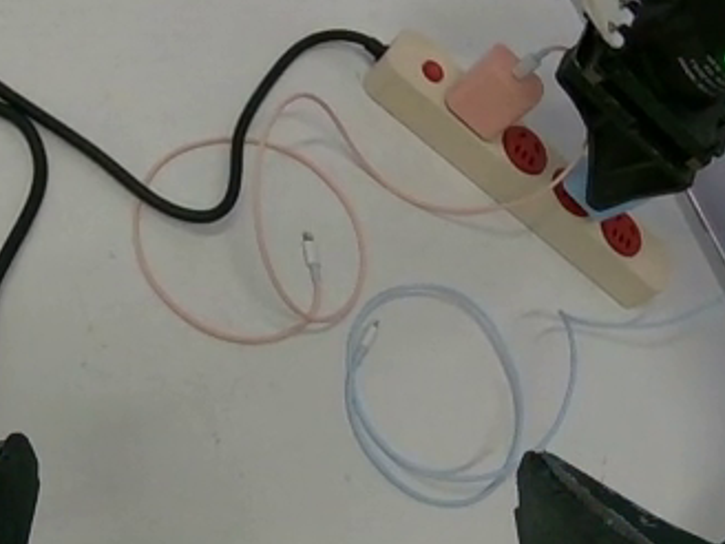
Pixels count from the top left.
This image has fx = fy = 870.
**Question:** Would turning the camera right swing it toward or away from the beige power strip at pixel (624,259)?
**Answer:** toward

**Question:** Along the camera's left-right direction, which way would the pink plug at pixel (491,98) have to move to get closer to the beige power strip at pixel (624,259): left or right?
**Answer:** right

